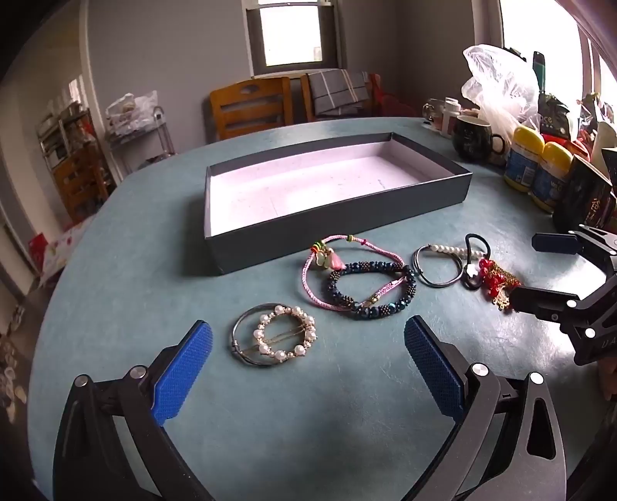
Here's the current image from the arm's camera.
> Estimate the true distance between the spot at <122, 189> and the spot at <368, 55>. Tell me briefly.
Straight line: 140.8 centimetres.
> What's the 3D distance the spot at <364, 87> to the spot at <212, 320>? Tell me briefly.
My estimate is 127.7 centimetres.
> Estimate the camera's range to the spot at <122, 189>. Tell me briefly.
Depth: 41.3 centimetres.
> Compare the depth of the spot at <191, 86> and the spot at <179, 390>. Which is farther? Tell me briefly.
The spot at <191, 86> is deeper.
> Where along the depth axis is the spot at <212, 320>, counting from the camera? Tell me briefly.
Somewhere near 16.3 centimetres.
> Looking at this photo, what's the depth of the spot at <221, 258>? Tell me briefly.
It's 18.2 centimetres away.
> Checking: how far is the spot at <364, 87> from my camera right now? Tell me briefly.
Close to 98.0 centimetres.
